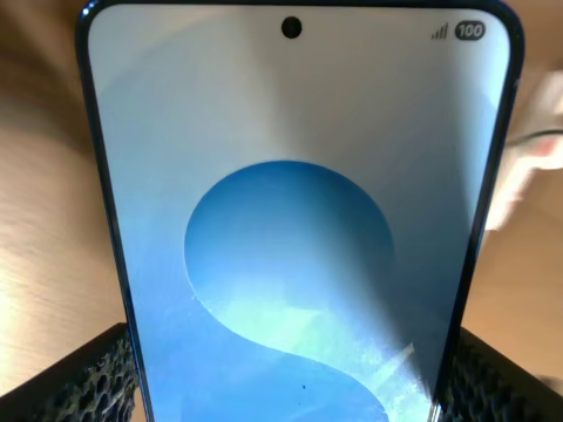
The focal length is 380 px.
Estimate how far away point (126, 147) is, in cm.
7.0
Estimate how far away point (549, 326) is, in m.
0.806
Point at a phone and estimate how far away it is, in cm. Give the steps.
Position in the image: (299, 118)
Opposite edges: (108, 211), (486, 211)
Apparent size = 486 - 108 = 378 px
Real size ≈ 7.3 cm
Distance = focal length * real size / apparent size = 380 * 7.3 / 378 = 7.3 cm
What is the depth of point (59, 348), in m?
0.155
